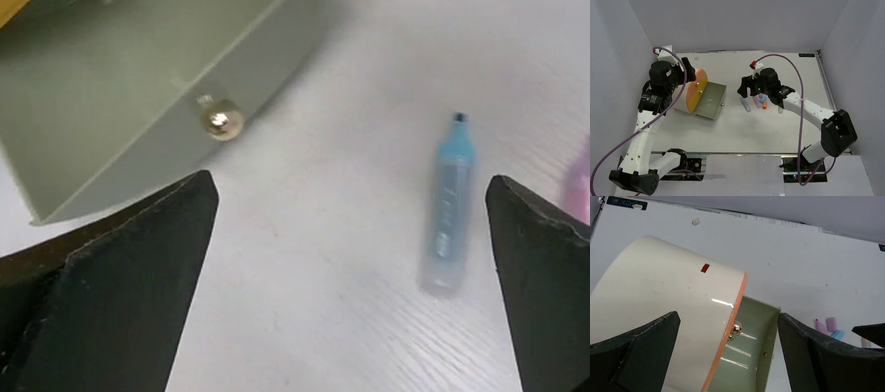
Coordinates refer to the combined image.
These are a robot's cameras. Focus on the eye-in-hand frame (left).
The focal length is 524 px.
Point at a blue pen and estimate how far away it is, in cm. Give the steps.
Location: (448, 202)
Edge pixels: (439, 296), (462, 114)
Apparent size = √((462 − 439)² + (296 − 114)²) = 183 px
Real size ≈ 10.7 cm
Depth = focal length × real size ÷ apparent size = 524 × 10.7 ÷ 183 = 30.6 cm
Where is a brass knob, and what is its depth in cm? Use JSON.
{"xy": [222, 122], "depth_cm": 29.5}
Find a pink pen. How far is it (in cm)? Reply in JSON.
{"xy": [588, 180], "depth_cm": 27.9}
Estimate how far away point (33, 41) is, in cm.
34.8
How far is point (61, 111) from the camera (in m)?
0.34
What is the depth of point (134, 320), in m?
0.10
